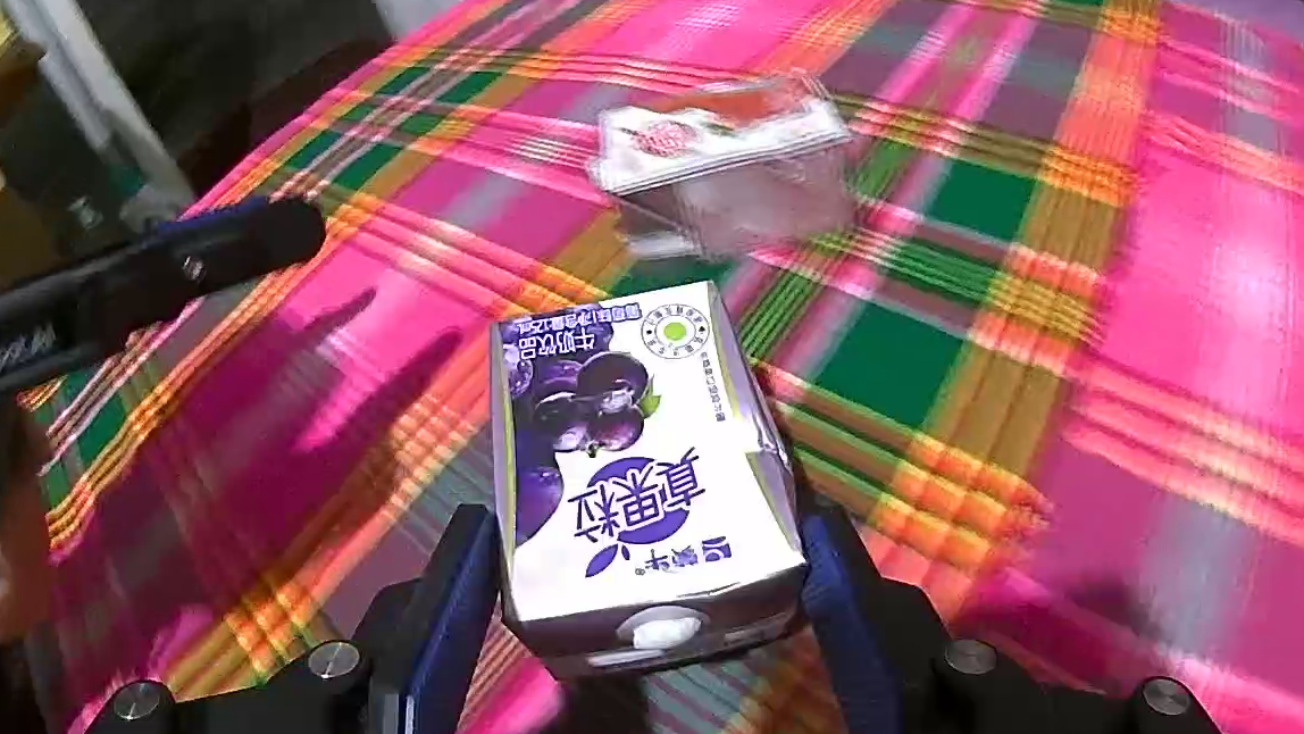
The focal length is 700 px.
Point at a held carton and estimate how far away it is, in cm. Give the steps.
Location: (649, 476)
Edges: (497, 501), (787, 460)
Span in the image = sqrt((787 - 497)**2 + (501 - 460)**2) = 293 px
True span ~ 5.3 cm
Depth = focal length * true span / span in the image = 700 * 5.3 / 293 = 12.7 cm
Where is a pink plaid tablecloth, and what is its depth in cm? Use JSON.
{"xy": [1159, 313], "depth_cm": 15.8}
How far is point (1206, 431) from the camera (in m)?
0.13
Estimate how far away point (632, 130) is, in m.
0.22
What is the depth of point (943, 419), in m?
0.16
